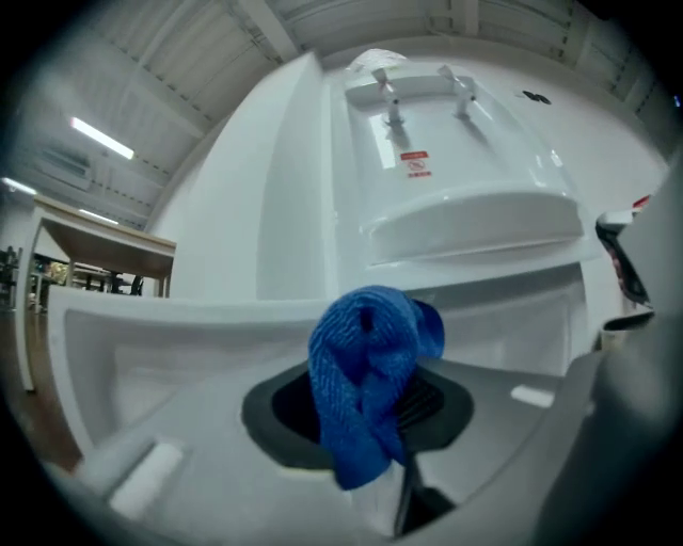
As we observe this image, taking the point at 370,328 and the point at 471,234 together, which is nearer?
the point at 370,328

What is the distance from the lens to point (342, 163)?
165 mm

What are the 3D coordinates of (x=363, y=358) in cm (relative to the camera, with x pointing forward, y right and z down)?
(6.8, 0.7, 4.0)

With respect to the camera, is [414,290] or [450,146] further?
[450,146]

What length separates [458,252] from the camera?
107mm

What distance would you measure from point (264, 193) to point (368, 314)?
12.83 inches

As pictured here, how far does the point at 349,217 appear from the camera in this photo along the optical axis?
14.8 cm

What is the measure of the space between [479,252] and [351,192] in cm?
12.7

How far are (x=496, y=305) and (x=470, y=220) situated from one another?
3.98 inches

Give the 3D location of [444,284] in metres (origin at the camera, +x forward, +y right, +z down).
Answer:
(0.111, 0.073, 0.009)

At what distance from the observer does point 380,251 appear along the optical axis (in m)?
0.130

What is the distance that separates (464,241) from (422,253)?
0.109ft

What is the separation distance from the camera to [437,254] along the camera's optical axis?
113mm

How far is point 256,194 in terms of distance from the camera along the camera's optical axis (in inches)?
11.45

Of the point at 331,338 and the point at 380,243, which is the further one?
the point at 380,243

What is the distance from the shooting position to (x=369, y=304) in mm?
69

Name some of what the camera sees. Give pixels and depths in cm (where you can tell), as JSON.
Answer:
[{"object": "cloth", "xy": [363, 363], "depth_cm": 6.8}, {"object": "dispenser", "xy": [458, 160], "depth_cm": 15.5}, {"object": "table", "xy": [96, 230]}]

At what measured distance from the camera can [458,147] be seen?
0.157m
